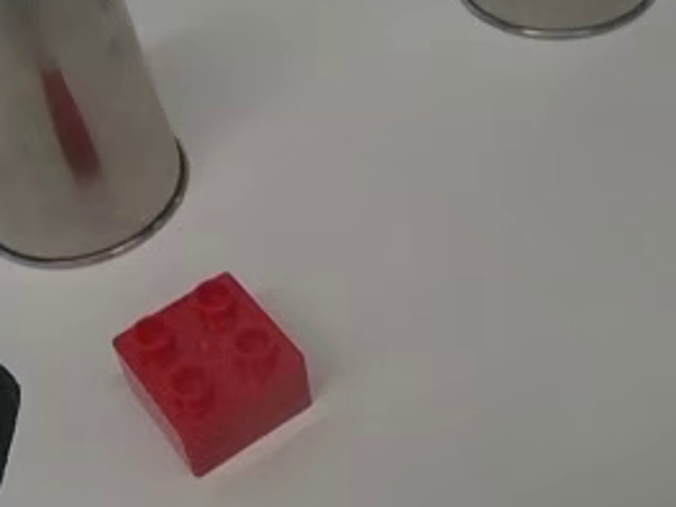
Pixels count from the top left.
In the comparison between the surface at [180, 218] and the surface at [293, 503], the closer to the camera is the surface at [293, 503].
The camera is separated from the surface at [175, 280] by twenty-five centimetres.
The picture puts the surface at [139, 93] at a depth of twenty-five centimetres.
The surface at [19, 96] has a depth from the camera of twenty-two centimetres.
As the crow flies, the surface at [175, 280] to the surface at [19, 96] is six centimetres.
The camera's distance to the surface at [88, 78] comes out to twenty-three centimetres.
